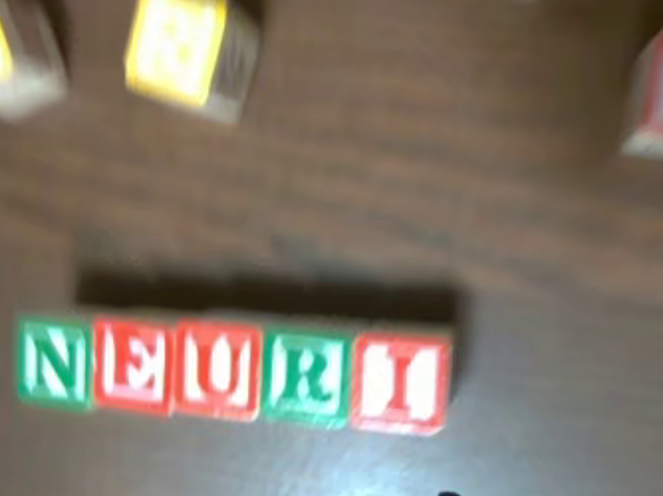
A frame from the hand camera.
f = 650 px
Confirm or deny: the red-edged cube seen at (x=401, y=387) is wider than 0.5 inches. Yes
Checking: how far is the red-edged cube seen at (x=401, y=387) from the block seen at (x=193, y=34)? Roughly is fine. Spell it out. Five inches
